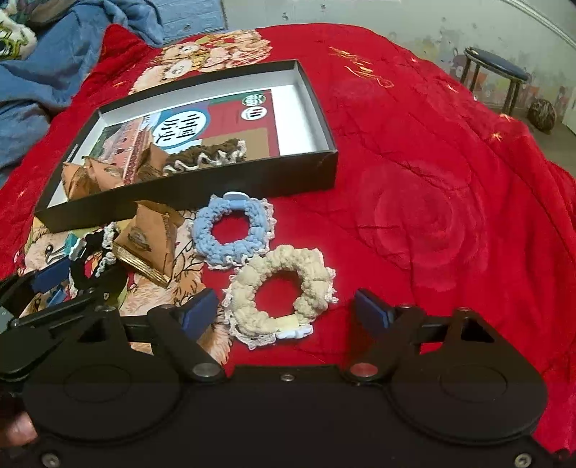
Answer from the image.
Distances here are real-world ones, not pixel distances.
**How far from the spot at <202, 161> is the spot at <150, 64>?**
Roughly 51.1 cm.

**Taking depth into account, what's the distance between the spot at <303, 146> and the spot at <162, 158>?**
About 13.5 cm.

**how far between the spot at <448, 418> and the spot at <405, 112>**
That's roughly 33.5 cm.

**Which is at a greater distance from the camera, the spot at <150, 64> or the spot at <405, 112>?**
It's the spot at <150, 64>.

